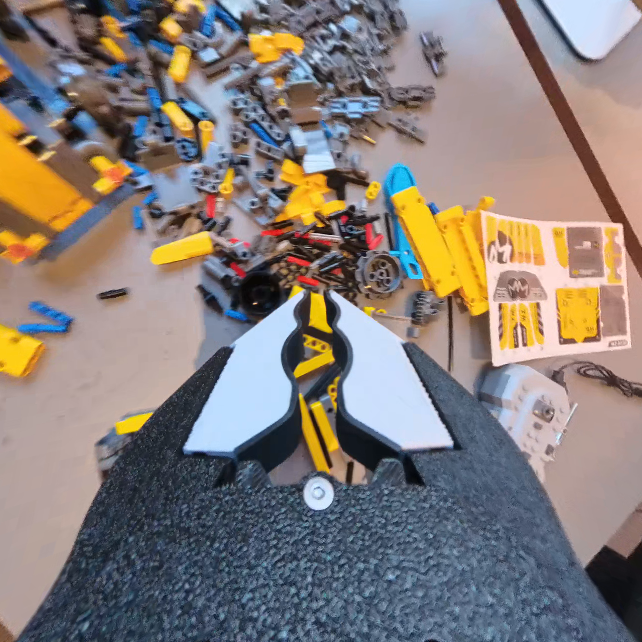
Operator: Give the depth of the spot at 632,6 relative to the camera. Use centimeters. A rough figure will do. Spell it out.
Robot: twenty-eight centimetres
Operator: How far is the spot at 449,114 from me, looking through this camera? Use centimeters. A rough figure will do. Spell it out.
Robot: twenty-four centimetres
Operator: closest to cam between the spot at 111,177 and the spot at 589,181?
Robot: the spot at 111,177
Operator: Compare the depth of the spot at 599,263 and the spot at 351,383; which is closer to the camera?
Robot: the spot at 351,383
